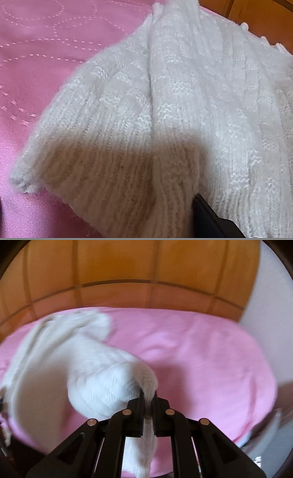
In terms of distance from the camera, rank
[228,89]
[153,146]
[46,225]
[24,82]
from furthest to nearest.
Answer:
[228,89] → [24,82] → [153,146] → [46,225]

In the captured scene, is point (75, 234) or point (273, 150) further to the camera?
point (273, 150)

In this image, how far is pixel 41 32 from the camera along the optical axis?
0.239 m

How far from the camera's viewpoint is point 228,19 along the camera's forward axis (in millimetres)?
564

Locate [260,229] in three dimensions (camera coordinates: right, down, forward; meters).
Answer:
(0.069, 0.059, 0.109)

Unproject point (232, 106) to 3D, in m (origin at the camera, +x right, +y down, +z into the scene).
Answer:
(0.070, -0.011, 0.178)

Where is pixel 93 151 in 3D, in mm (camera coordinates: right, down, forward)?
(-27, 17, 117)

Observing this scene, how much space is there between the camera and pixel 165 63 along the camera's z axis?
178 mm

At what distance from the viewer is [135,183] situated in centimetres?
11.3

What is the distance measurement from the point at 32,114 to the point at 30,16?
206 millimetres

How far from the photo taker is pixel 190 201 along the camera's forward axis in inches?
4.16

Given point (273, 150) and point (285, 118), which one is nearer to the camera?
point (273, 150)

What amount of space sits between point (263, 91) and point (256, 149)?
0.111m

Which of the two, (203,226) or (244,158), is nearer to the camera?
(203,226)

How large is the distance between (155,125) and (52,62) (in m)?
0.121

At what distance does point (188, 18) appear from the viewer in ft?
0.905

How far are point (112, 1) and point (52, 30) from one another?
169mm

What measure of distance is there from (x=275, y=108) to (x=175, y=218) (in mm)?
184

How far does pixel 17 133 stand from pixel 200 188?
10.8cm

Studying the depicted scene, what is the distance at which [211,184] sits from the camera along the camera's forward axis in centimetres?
12.0

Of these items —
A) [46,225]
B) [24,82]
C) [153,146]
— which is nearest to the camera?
[46,225]

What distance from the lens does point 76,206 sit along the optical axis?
0.096 metres

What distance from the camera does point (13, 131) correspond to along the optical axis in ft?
0.391
